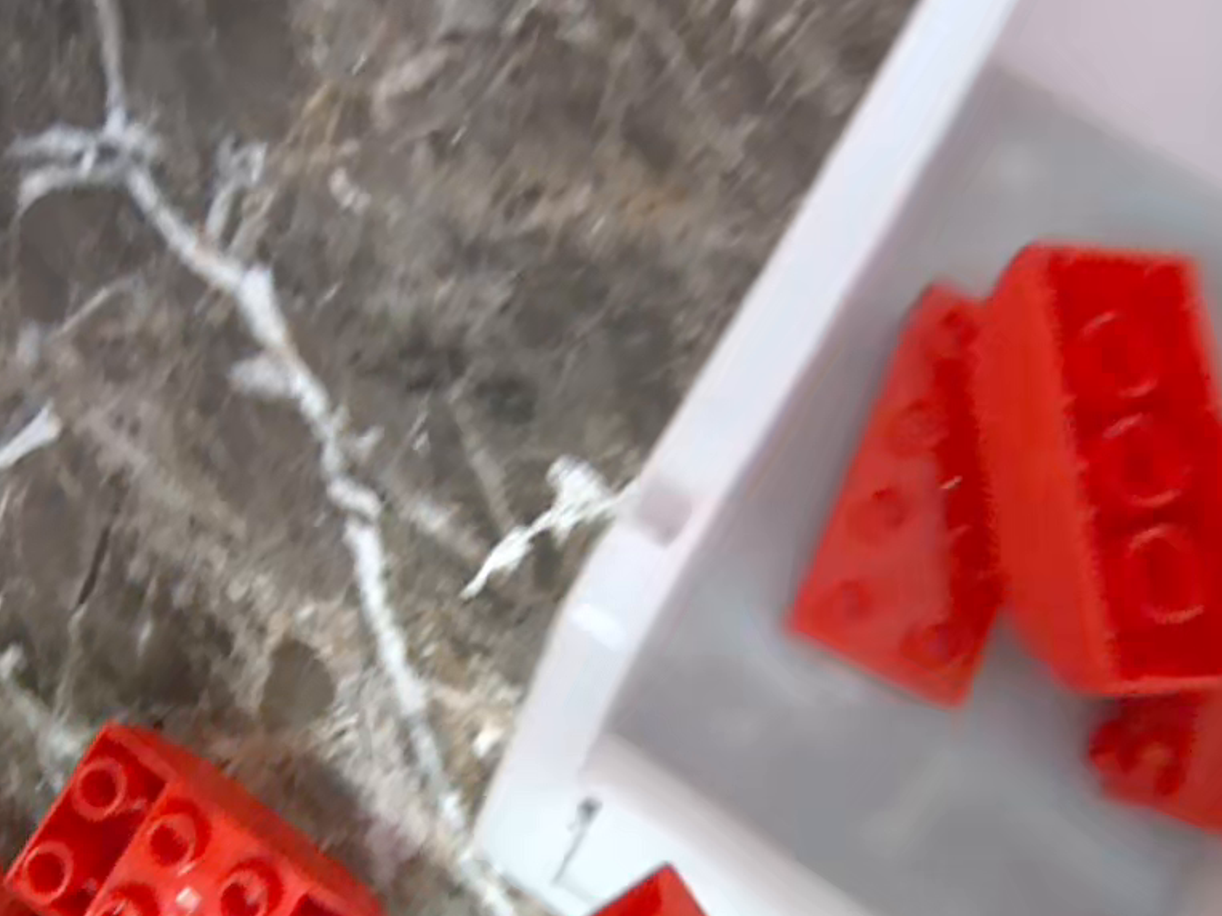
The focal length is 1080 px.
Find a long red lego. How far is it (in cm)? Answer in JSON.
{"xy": [1139, 612], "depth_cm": 15.5}
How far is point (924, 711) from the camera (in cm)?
20.1
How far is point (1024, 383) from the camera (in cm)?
16.5
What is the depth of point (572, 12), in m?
0.228
